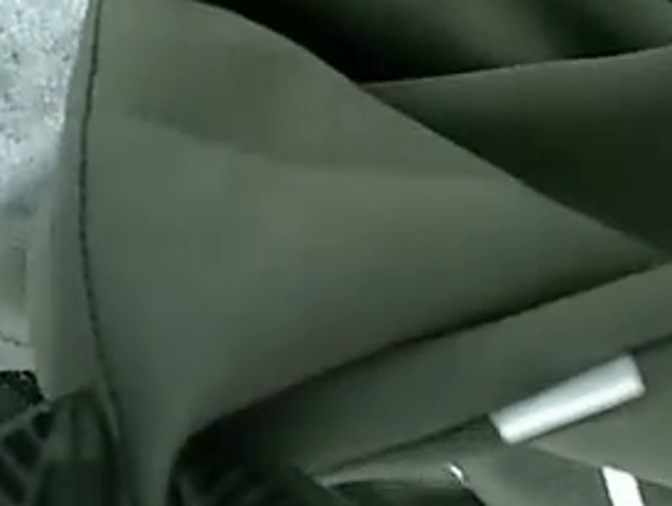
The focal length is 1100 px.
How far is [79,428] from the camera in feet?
0.40

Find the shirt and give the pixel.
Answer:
(432,131)

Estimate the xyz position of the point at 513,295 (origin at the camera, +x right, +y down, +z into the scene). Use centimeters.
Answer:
(2.0, 0.5, 12.9)

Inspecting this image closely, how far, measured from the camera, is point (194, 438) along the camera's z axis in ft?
0.41

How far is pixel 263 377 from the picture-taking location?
12.4 centimetres

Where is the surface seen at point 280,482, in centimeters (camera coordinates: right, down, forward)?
(-0.6, 2.3, 11.3)

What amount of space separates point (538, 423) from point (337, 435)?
0.070 feet

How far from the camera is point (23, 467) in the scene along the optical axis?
112 millimetres

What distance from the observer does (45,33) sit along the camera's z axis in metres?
0.20

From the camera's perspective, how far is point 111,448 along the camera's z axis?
0.403 feet

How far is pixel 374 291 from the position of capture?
127mm

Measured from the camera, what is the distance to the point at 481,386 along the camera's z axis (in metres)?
0.12
